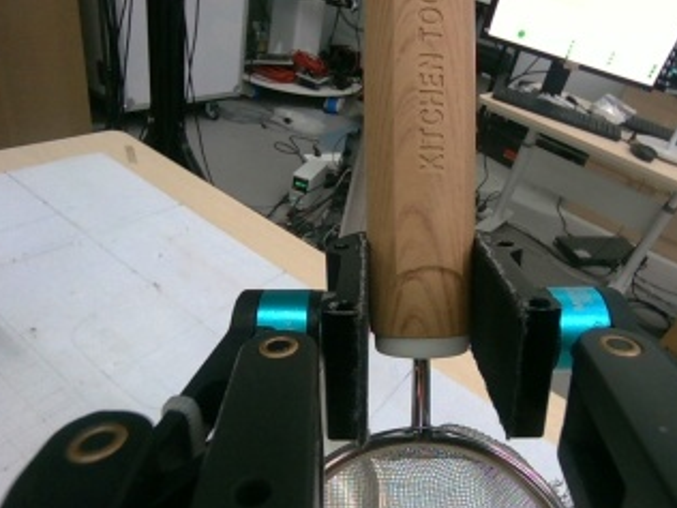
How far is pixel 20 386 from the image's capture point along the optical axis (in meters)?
0.404

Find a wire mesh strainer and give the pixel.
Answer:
(431, 481)

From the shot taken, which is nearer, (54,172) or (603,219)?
(54,172)

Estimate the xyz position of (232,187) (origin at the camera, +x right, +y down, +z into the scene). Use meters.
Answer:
(-0.442, -0.280, 2.000)

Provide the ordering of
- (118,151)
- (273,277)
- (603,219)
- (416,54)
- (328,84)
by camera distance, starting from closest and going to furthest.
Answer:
(416,54)
(273,277)
(118,151)
(603,219)
(328,84)

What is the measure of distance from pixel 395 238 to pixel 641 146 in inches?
61.20

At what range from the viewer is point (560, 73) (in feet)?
5.366

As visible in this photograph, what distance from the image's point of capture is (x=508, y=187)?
2.044 m

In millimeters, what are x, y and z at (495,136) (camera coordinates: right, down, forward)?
(1000, -746, 2885)

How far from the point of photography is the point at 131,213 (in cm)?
63.1

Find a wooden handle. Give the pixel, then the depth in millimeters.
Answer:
(420, 159), 91 millimeters

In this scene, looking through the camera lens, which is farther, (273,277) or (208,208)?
(208,208)

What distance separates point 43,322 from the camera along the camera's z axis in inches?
18.18

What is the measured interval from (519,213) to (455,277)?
2366mm

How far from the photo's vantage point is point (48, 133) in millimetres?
1868

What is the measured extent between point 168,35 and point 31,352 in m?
1.175

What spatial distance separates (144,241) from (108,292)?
0.099 m

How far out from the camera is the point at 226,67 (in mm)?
2554

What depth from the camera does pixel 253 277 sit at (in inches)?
22.30
